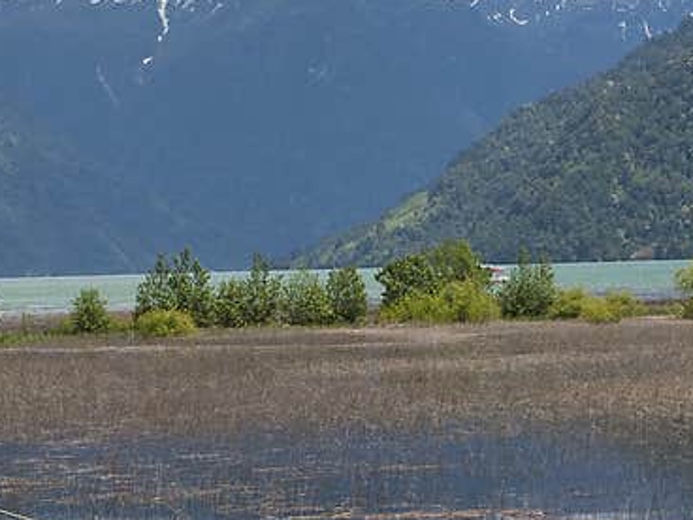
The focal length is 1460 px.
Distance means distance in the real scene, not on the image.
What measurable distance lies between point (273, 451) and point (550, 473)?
23.4ft

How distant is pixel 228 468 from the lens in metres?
29.8

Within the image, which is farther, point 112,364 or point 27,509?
point 112,364

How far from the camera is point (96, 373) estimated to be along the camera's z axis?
53957mm

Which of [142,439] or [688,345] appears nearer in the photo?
[142,439]

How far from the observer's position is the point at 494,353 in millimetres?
59042

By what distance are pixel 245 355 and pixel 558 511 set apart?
39.4 meters

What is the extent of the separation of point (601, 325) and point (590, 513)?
5623 centimetres

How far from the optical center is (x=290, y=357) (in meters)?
60.2

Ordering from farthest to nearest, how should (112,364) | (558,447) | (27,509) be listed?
(112,364) > (558,447) > (27,509)

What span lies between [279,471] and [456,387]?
52.3 feet

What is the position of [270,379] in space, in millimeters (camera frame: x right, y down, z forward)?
(-2565, 4066, 49632)

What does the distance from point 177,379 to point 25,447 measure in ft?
53.4

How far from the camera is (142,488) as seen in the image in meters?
27.5

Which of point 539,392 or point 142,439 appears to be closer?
point 142,439

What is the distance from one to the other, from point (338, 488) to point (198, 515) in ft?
10.3

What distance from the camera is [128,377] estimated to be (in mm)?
51870

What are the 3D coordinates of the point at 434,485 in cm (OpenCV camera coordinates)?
(160, 414, 2658)

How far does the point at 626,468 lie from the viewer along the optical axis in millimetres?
27932

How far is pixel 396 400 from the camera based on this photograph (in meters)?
41.1

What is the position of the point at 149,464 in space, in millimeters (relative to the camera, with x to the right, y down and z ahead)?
(-4094, 4284, 30755)

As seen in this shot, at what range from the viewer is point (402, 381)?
4680cm

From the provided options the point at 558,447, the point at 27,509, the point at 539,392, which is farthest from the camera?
the point at 539,392
